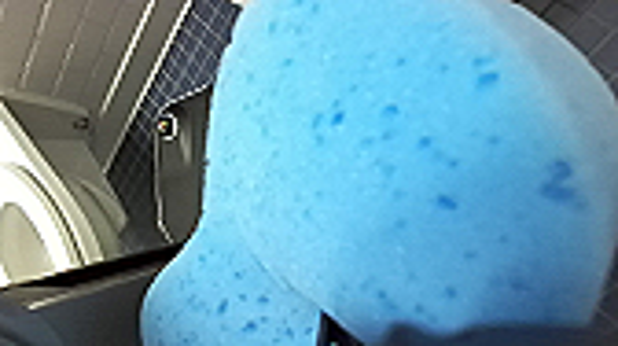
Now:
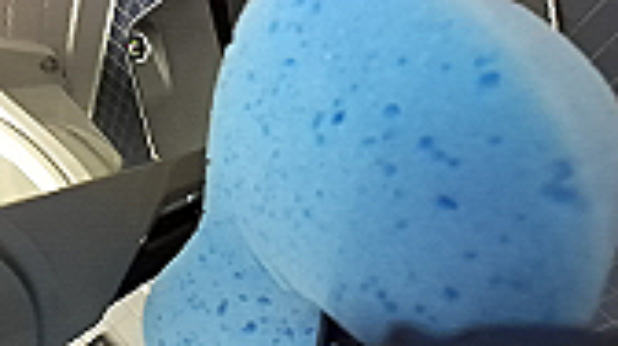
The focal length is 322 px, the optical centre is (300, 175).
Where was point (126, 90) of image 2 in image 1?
[145, 152]
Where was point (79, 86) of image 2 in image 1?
[102, 144]
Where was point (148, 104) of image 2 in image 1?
[165, 177]
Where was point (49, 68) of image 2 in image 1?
[80, 126]
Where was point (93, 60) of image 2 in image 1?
[121, 124]
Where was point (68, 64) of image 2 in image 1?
[97, 125]
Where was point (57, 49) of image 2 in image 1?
[91, 112]
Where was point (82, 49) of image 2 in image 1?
[114, 114]
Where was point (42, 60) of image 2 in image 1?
[76, 120]
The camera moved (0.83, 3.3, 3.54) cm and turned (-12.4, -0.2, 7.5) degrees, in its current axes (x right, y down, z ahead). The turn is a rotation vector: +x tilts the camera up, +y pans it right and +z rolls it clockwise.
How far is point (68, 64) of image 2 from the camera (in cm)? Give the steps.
Match in image 1: (97, 125)
Lens distortion: small
Without the rotation = (97, 125) rotated by (12.4, 0.2, -7.5) degrees = (79, 79)
Parallax in y = 79 - 64 = 15 px
Pixels from centre = 79 - 175 = -96 px
Depth = (focal length × move down - pixels from centre × move ahead) / parallax = (322 × 3.3 - (-96) × 3.54) / 15 = (1062.6 - (-339.84)) / 15 = 1402.44 / 15 = 93.5 cm
